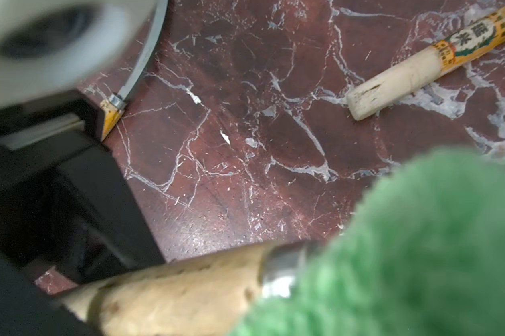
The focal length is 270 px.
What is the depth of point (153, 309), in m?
0.07
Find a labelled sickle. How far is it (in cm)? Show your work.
Pixel: (435, 61)
Opposite edges: (473, 21), (490, 50)
Apparent span = sqrt((490 - 473)^2 + (50 - 21)^2) = 34 px
Real span: about 2.3 cm
Distance from the camera = focal length * real span / apparent span = 270 * 2.3 / 34 = 18.3 cm
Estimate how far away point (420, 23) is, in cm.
22.1
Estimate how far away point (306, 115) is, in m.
0.25
